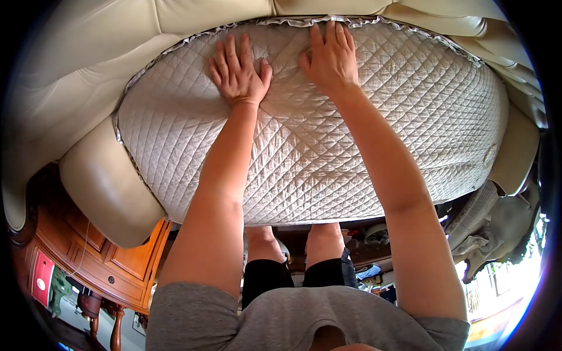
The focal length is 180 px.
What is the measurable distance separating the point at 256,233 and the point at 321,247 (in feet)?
0.975

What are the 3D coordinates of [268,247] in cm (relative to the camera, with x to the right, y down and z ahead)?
(-3.5, 29.4, 67.9)

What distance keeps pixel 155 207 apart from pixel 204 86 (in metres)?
0.504

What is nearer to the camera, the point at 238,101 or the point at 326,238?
the point at 238,101

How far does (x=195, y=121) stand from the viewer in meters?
0.373

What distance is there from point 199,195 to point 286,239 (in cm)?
121.6

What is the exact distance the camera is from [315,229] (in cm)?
68.0

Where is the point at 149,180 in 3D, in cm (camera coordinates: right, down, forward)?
(-41.8, 2.0, 47.9)

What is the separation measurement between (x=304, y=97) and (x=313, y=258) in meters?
0.516

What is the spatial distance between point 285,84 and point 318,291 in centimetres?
39.6

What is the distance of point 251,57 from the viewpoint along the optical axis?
0.993 feet

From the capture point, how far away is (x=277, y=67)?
322 mm

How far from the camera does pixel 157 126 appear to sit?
0.365m

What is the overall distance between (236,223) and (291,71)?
0.300 meters

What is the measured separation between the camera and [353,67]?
0.261 metres

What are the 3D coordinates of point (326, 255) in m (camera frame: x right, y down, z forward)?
(0.170, 0.285, 0.564)

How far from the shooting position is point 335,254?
0.563 metres

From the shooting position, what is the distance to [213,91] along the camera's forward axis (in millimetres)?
345

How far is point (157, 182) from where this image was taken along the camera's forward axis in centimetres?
48.0
